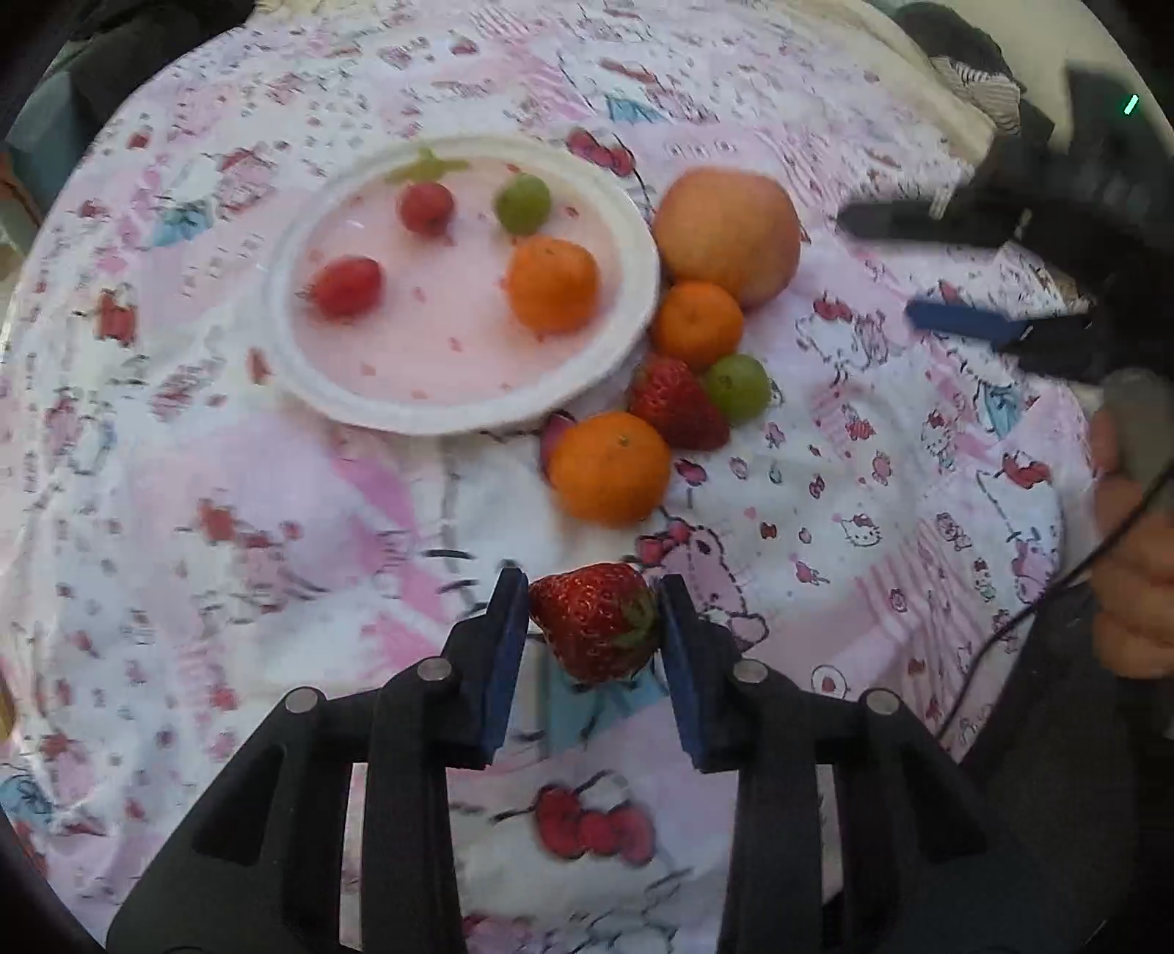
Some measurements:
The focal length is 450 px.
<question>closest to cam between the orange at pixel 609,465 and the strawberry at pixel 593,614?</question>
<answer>The nearer one is the strawberry.</answer>
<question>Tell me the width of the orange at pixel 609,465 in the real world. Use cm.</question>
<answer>Probably around 4.3 cm.</answer>
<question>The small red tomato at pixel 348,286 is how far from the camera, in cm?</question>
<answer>Somewhere near 17.5 cm.</answer>
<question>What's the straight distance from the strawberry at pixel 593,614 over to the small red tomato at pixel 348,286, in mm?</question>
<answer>It comes to 177 mm.</answer>
